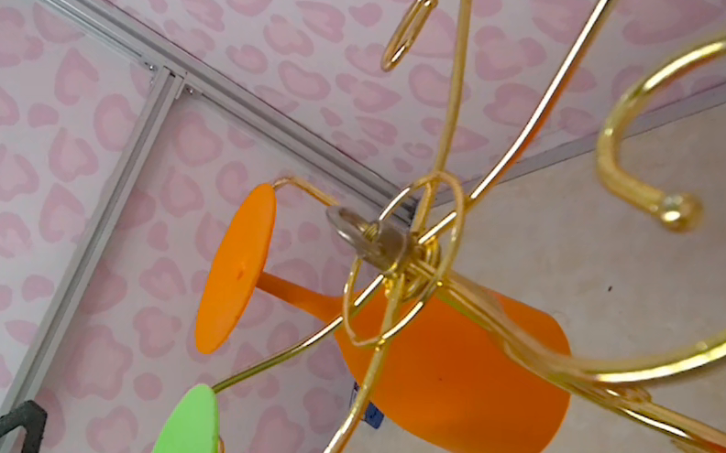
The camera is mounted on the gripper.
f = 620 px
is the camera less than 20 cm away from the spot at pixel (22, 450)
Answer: nope
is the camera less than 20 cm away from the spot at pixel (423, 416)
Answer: nope
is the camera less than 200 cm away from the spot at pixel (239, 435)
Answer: yep
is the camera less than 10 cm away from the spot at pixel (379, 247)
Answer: nope
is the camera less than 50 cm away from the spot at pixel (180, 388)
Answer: nope
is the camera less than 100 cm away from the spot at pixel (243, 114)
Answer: yep
